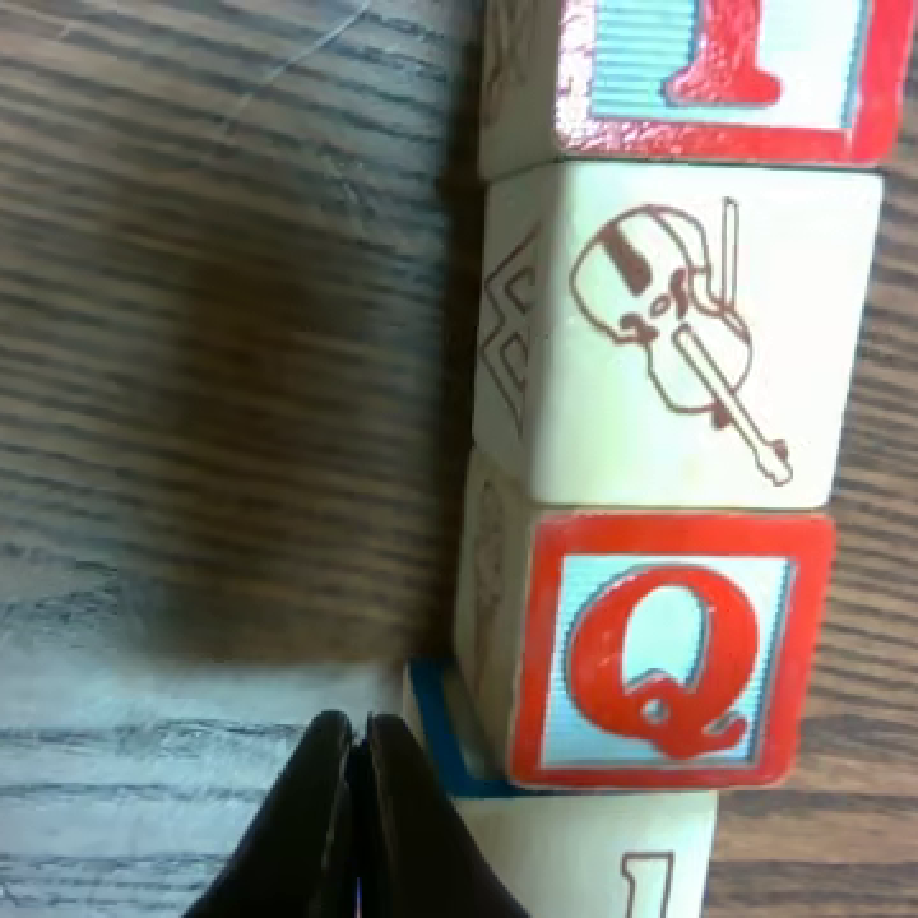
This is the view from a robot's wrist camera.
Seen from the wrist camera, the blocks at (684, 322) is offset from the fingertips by 1 inch to the right.
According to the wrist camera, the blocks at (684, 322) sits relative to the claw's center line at 2 inches up.
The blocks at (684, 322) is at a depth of 3 inches.
